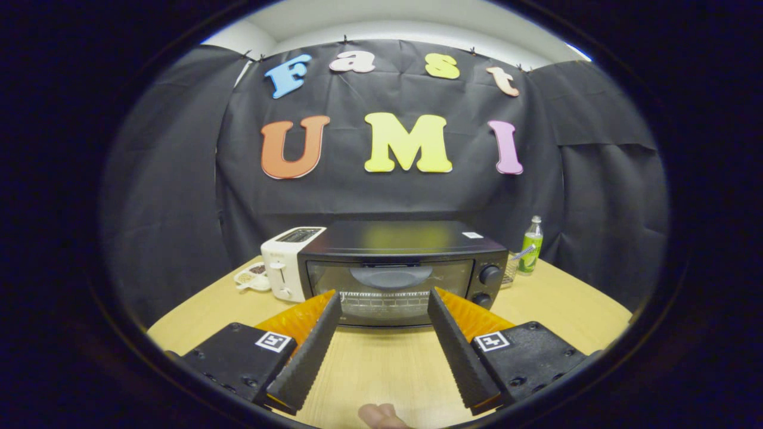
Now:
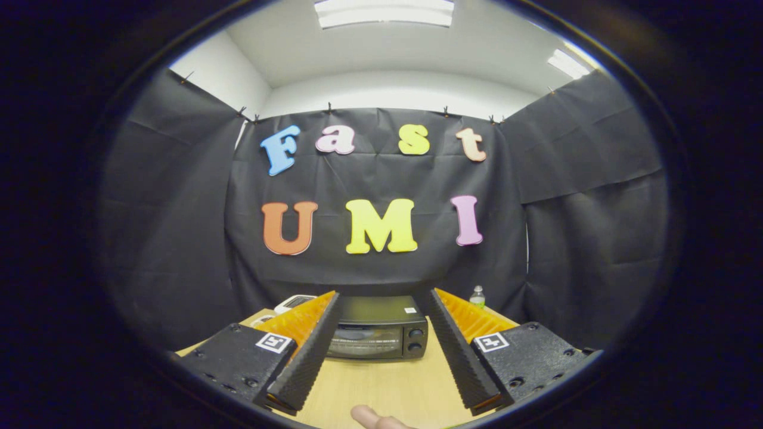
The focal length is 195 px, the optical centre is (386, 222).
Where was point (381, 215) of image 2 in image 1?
[408, 130]
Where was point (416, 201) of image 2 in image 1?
[448, 119]
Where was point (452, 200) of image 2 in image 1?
[489, 123]
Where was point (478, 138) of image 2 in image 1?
[509, 77]
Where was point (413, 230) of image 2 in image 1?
[446, 148]
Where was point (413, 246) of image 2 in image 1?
[448, 167]
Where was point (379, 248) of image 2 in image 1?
[406, 166]
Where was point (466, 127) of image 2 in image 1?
[496, 66]
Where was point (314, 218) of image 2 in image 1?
[325, 132]
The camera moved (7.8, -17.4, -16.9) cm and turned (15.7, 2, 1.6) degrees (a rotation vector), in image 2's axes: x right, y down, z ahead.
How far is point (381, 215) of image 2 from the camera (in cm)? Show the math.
In image 1: (408, 130)
Lens distortion: too large to triangulate
Depth: about 93.9 cm
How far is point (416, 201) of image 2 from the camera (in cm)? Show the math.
In image 1: (448, 119)
Lens distortion: too large to triangulate
Depth: about 98.6 cm
